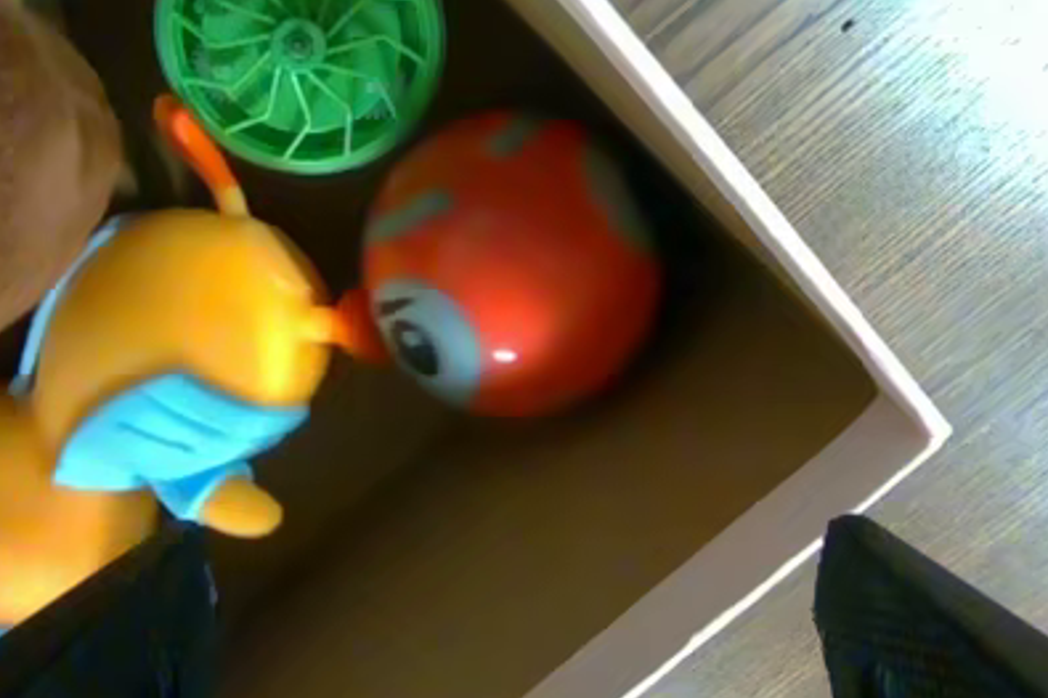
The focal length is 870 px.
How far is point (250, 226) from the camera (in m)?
0.164
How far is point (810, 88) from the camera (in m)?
0.204
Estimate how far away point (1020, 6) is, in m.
0.205
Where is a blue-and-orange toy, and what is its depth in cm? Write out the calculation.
Location: (184, 333)
Opposite edges: (26, 351), (256, 535)
Apparent size = √((256 - 26)² + (535 - 351)²) = 295 px
True size ≈ 5.5 cm
Distance from the camera = focal length · true size / apparent size = 870 · 5.5 / 295 = 16.2 cm
